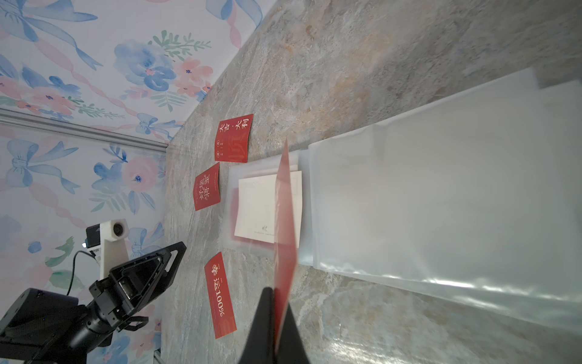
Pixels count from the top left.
The range from the camera to the point at (351, 301) is 9.2 inches.
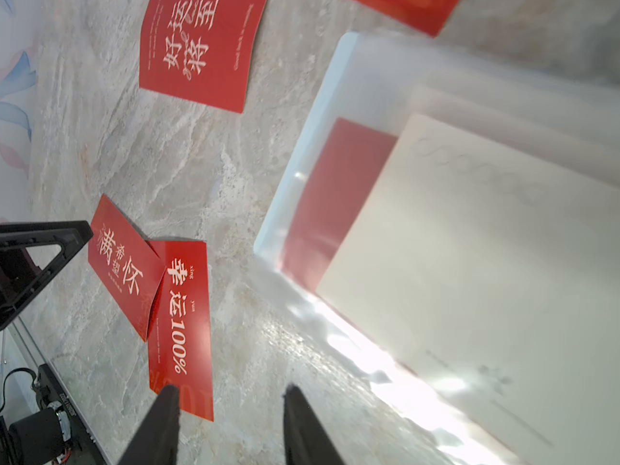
The range from the camera to the point at (255, 446) is 9.8 inches.
